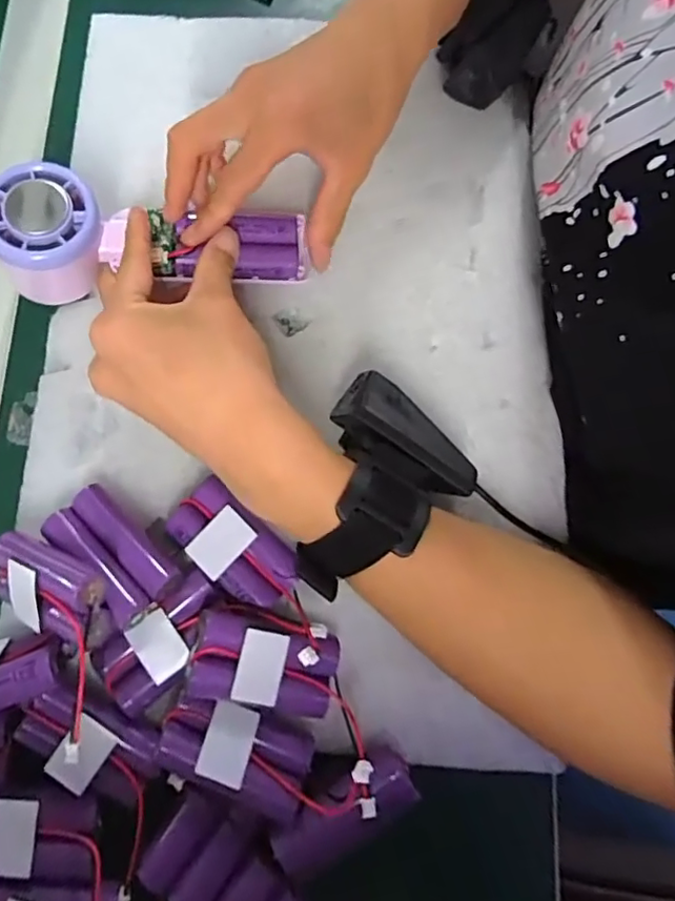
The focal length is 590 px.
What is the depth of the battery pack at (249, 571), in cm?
29.5
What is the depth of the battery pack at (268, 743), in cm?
26.8
